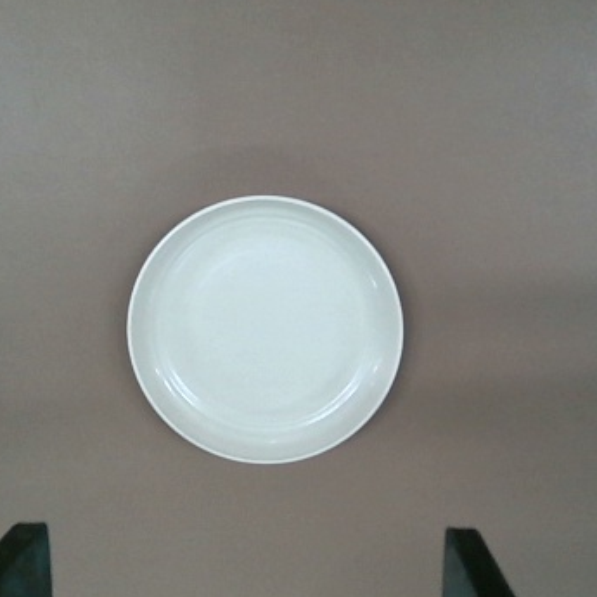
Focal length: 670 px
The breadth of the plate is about 19.7cm.
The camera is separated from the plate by 50.0cm.
